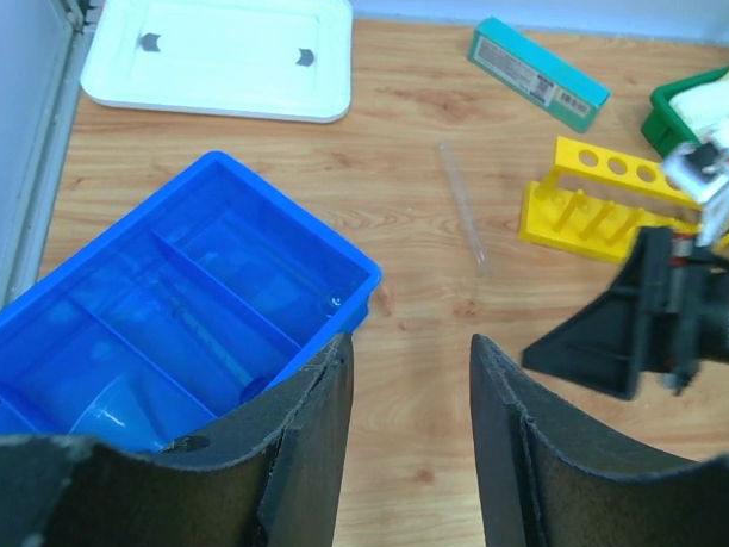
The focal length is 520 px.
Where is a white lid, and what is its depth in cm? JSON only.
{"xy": [225, 53], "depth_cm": 62.4}
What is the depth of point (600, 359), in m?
0.306
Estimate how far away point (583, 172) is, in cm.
52.0
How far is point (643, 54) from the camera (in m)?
0.763
